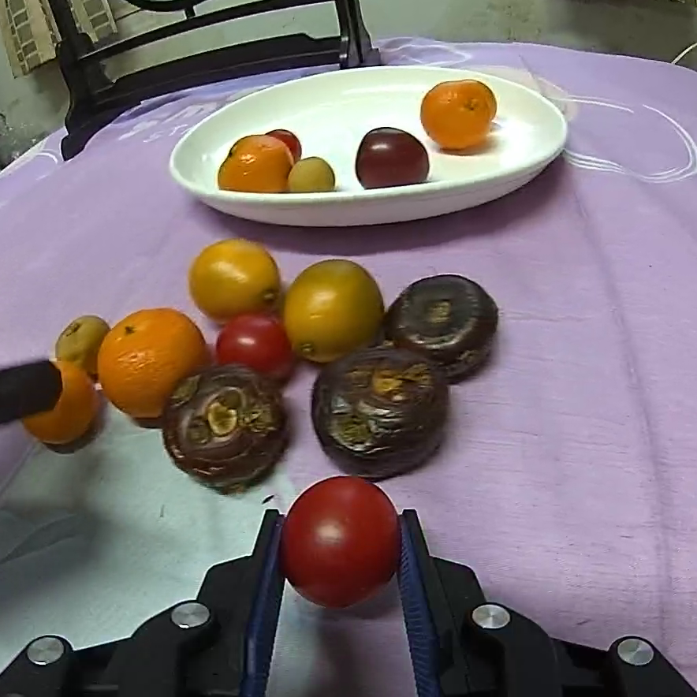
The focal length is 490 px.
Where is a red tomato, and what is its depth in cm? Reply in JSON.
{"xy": [341, 531], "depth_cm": 10.4}
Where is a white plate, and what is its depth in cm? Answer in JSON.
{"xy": [332, 108], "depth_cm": 34.6}
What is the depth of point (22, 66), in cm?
80.1
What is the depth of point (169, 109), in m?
0.454
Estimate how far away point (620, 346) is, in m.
0.168
